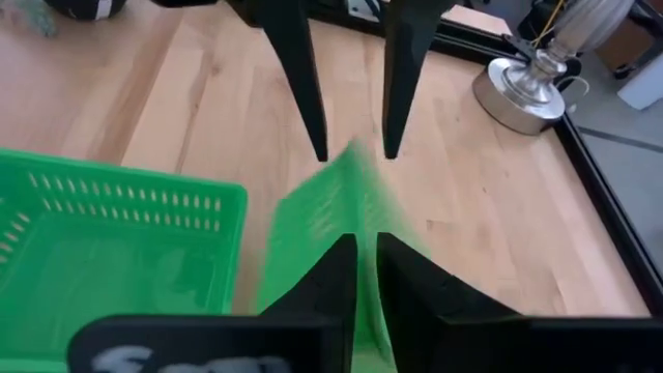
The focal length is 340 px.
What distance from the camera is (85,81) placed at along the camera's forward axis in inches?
12.14

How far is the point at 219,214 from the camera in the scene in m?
0.242

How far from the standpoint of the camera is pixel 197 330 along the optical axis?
35 millimetres

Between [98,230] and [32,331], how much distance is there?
6.9 centimetres

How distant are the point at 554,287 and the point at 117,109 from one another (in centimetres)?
44.8

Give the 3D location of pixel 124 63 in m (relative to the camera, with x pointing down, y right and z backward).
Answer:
(-0.125, -0.209, -0.333)

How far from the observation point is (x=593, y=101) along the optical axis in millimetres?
2408

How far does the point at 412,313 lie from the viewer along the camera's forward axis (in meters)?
0.072

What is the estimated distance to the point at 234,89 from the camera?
1.167ft

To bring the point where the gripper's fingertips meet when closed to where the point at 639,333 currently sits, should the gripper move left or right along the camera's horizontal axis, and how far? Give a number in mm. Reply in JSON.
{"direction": "right", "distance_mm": 21}

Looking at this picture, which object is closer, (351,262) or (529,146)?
(351,262)

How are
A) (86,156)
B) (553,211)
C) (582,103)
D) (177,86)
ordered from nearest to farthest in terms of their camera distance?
(86,156) → (177,86) → (553,211) → (582,103)

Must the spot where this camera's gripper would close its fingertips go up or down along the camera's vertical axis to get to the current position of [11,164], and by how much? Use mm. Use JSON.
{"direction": "up", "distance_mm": 32}

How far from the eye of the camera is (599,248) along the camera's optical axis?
14.82 inches

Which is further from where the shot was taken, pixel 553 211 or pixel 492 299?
pixel 553 211

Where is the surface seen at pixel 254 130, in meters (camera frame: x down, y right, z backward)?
(-0.058, -0.078, -0.332)

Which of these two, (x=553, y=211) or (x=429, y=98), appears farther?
(x=429, y=98)

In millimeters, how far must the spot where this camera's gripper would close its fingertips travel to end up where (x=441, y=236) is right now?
236

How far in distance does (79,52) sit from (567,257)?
54.1cm

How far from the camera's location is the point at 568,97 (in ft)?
1.778

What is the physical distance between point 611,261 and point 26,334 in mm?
521

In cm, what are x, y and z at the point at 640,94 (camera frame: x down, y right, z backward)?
(-68.9, 226.4, -244.3)

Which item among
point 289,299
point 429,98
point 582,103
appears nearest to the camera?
point 289,299

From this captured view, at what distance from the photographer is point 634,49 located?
2.644 m

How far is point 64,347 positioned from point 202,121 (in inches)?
8.03

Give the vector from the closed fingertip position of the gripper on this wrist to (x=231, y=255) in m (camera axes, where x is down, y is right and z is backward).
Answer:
(0.021, -0.071, -0.091)

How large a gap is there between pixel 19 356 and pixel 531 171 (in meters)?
0.499
